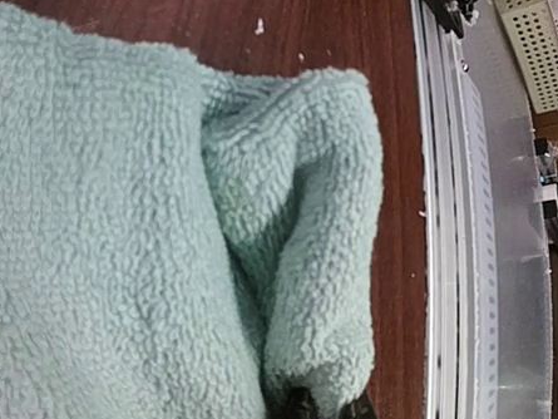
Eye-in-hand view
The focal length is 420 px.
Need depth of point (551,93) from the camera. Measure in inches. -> 24.7in
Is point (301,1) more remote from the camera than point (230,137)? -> Yep
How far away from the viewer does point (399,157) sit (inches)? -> 7.2in
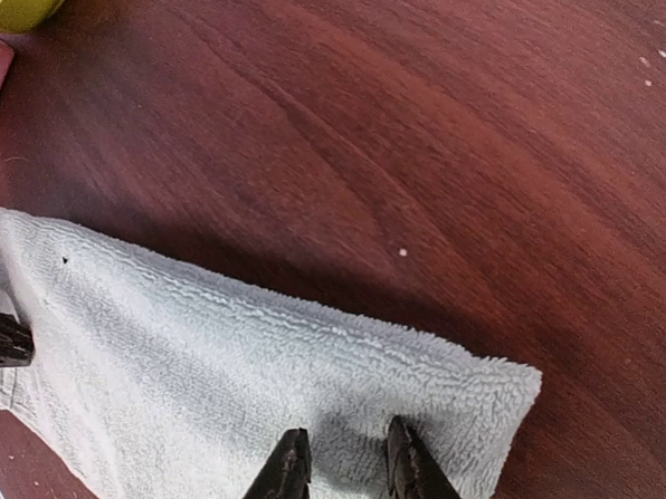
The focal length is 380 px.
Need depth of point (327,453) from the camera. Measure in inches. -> 3.8in
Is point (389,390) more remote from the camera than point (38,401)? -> Nope
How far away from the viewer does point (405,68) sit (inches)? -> 4.0in
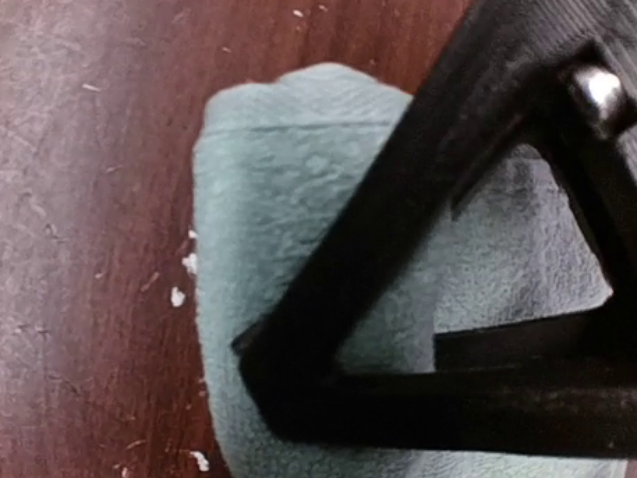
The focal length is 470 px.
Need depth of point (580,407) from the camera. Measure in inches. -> 1.6in
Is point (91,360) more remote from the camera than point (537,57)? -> Yep
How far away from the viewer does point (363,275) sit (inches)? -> 2.3in
